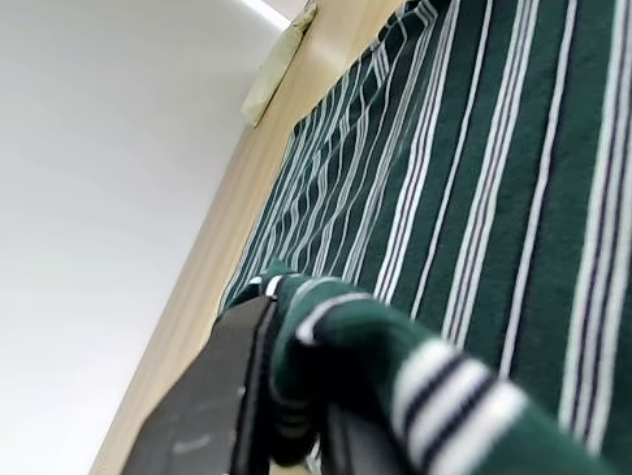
How far away from the viewer does the spot at x=61, y=14 sit, in centimeters? A rough figure will do. 68 cm
delta depth the spot at x=83, y=236 vs the spot at x=377, y=55, in centimeters? A rough figure will do. 33 cm
Given 120 cm, is the spot at x=174, y=198 nearer the camera than that? yes
How far away does the spot at x=333, y=296 sit from the point where this was shot, in centimeters? A rough figure will do. 7 cm
